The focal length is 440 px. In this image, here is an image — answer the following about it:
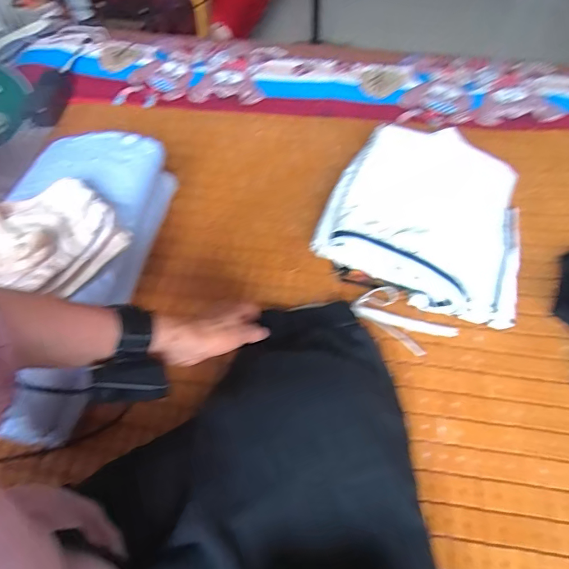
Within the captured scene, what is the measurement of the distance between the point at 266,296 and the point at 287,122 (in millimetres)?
426

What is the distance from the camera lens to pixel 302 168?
2.738 feet

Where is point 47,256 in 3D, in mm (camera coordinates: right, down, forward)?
(-296, -35, 544)

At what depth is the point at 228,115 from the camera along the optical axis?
36.76 inches

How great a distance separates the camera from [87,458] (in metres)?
0.562

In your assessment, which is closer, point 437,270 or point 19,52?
point 437,270

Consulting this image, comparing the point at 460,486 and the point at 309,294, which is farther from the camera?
the point at 309,294

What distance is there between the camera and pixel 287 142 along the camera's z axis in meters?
0.878

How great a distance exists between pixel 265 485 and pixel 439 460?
0.253 m

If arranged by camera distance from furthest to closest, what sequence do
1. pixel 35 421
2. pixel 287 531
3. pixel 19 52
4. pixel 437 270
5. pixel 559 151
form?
pixel 19 52
pixel 559 151
pixel 437 270
pixel 35 421
pixel 287 531

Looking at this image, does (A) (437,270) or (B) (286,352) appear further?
(A) (437,270)

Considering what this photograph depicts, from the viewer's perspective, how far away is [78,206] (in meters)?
0.598

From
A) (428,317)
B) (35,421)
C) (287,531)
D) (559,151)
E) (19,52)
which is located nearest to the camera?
(287,531)

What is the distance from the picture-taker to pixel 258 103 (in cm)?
95.2

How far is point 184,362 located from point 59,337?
131 millimetres

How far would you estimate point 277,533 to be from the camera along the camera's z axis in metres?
0.388

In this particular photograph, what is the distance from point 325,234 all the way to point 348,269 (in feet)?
0.213

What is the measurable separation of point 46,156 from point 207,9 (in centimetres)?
111.8

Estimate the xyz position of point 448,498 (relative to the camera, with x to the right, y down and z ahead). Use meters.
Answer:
(0.196, 0.256, 0.523)

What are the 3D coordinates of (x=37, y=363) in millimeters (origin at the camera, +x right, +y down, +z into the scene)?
(-215, 69, 379)

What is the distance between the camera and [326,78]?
0.990m

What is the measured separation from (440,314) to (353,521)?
35.2cm

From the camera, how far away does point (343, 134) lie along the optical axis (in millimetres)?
879
